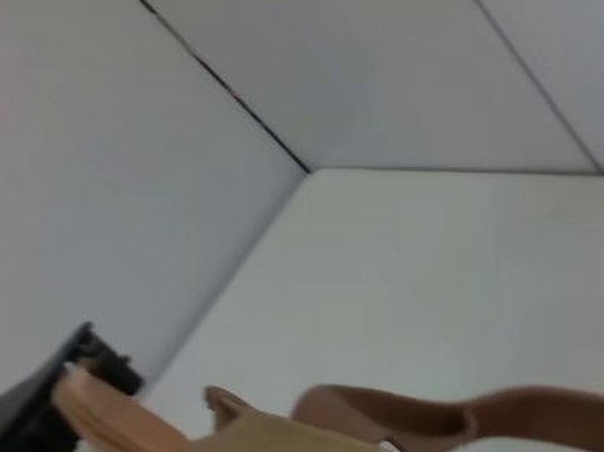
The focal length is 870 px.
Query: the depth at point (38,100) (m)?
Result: Close to 0.845 m.
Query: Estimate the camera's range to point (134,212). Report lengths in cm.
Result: 90.4 cm or so.
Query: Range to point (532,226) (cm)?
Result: Approximately 65.8 cm.
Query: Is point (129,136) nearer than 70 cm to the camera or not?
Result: no
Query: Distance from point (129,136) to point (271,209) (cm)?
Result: About 18.7 cm.
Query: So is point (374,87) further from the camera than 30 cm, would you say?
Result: yes
